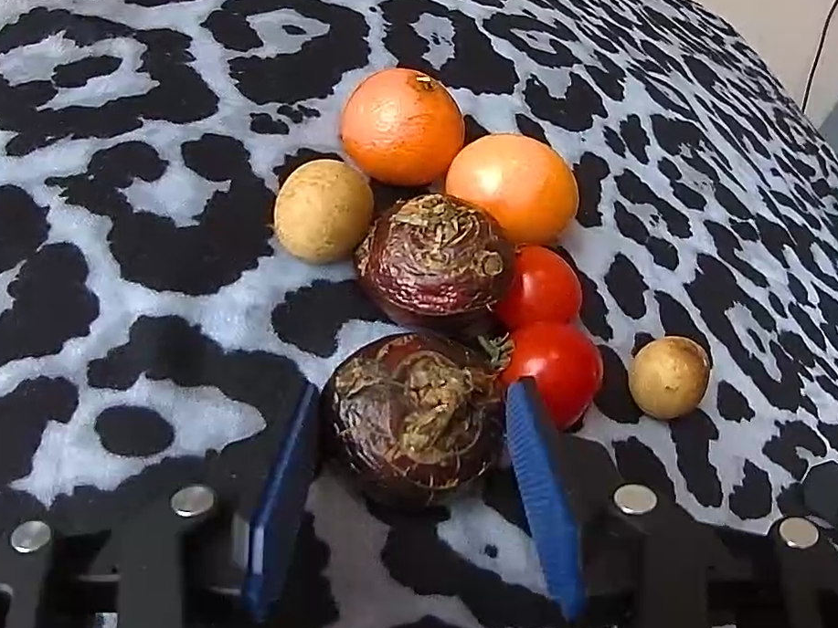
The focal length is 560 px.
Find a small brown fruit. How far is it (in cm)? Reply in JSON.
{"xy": [325, 201], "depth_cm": 14.2}
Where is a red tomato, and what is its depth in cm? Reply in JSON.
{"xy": [558, 357], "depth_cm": 13.3}
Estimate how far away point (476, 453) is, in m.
0.115
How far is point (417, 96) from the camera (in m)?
0.170
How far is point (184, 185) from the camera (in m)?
0.153
